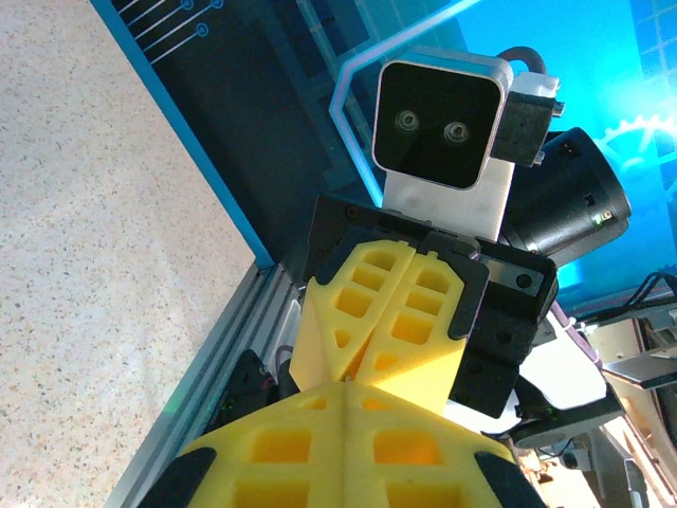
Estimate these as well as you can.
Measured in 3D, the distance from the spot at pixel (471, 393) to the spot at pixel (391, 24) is 523 millimeters.
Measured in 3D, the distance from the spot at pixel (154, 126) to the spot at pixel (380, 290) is 521 millimeters.
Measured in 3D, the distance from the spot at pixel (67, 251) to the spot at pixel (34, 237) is 28 millimeters.
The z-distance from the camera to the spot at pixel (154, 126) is 543 millimeters.
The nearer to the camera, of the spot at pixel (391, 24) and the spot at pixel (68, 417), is the spot at pixel (68, 417).
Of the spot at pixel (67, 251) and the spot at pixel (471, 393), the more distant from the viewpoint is the spot at pixel (67, 251).
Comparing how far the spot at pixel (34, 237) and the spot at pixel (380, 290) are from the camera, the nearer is the spot at pixel (380, 290).
